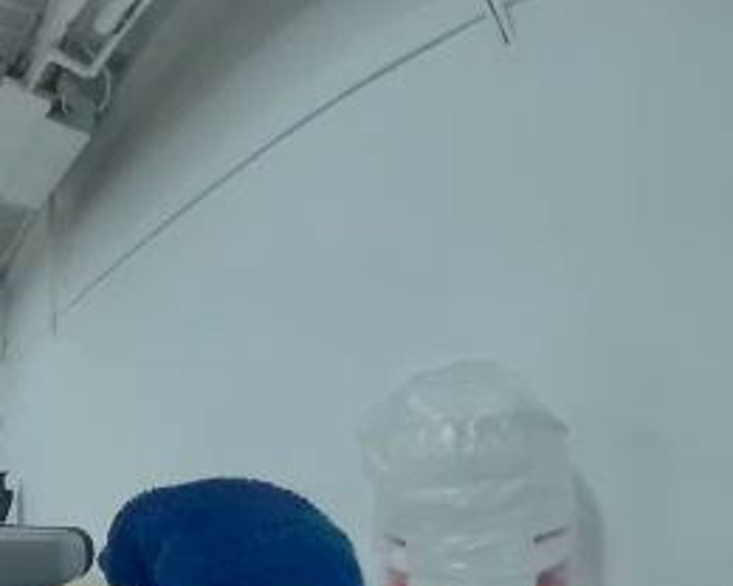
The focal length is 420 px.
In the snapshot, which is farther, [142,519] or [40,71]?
[40,71]

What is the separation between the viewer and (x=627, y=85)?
0.705 metres

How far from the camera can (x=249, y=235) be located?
1.174 meters

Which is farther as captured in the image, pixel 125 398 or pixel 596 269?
pixel 125 398

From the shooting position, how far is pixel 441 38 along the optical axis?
95.3cm

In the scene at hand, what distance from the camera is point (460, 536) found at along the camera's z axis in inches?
16.43

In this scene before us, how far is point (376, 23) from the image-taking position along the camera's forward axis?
1082mm

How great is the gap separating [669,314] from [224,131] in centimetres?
132.3

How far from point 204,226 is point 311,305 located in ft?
1.864

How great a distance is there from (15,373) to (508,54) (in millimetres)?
3618

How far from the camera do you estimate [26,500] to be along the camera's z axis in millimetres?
2084

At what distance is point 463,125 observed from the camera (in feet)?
2.859

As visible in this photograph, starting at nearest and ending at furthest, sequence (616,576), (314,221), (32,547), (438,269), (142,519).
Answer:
(142,519), (32,547), (616,576), (438,269), (314,221)

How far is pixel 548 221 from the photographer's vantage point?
73.2 centimetres

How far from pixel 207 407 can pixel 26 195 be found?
1.999 meters

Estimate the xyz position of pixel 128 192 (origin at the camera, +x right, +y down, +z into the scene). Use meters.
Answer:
(-1.035, -0.491, 1.755)

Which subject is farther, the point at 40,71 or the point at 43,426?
the point at 43,426

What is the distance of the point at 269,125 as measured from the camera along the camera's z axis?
1.238m

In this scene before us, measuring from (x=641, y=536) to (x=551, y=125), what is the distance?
0.677 meters

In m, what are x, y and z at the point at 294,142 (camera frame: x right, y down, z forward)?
(-0.182, -0.410, 1.156)

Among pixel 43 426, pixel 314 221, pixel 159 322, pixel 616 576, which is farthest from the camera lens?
pixel 43 426

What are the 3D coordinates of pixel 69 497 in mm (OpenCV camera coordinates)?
(-1476, 979, 1635)

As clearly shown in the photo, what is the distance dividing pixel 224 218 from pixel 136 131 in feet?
3.398
